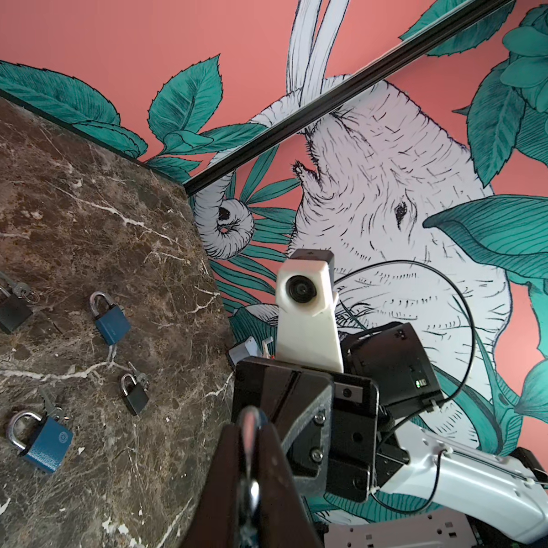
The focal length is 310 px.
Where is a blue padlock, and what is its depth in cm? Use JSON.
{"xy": [110, 322], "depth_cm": 42.9}
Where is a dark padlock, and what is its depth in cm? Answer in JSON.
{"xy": [10, 314], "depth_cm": 32.1}
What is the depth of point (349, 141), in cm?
77.5
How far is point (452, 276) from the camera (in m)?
0.68
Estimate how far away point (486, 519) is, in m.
0.31
